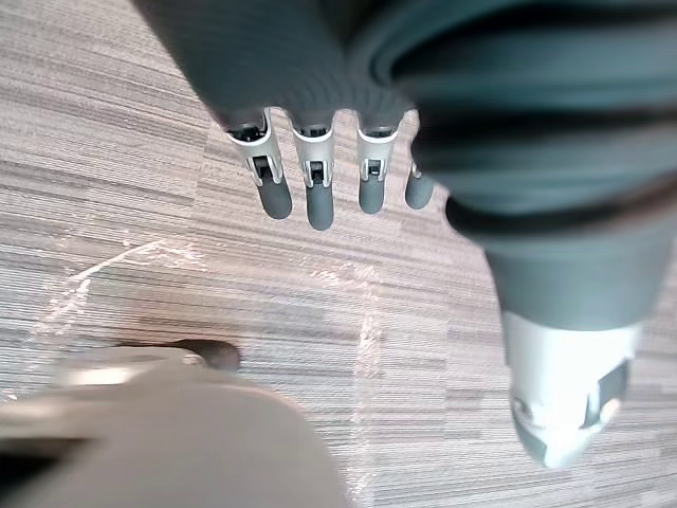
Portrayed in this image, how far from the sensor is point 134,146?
49.3cm

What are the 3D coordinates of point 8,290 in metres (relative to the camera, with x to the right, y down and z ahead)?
(-0.452, 0.038, 0.420)

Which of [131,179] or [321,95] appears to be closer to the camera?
[321,95]

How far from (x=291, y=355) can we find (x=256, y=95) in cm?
51.0

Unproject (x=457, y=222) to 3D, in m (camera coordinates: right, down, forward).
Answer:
(0.023, -0.008, 0.068)

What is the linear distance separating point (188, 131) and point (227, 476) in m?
0.531

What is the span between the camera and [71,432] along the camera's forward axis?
0.484ft

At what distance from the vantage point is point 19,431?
0.142 metres

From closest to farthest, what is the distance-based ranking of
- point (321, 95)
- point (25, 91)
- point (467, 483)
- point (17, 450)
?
point (321, 95)
point (17, 450)
point (25, 91)
point (467, 483)

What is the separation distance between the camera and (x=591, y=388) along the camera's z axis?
0.221ft

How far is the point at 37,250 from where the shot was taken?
0.436m

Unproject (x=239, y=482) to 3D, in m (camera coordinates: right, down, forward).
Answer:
(-0.050, 0.102, 0.147)

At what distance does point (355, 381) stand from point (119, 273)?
419 millimetres

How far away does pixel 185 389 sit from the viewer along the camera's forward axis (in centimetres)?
19.5

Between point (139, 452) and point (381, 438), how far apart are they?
0.531 meters

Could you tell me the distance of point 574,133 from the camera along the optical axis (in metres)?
0.044

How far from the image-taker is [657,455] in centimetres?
89.6

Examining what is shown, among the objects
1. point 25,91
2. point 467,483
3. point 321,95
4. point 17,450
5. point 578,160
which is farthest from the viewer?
point 467,483

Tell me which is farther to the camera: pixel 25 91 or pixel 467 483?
pixel 467 483

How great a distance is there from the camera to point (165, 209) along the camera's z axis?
19.58 inches

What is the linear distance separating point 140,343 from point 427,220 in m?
0.564

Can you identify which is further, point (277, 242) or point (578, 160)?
point (277, 242)

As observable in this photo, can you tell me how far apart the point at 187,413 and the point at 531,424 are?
16.7 cm
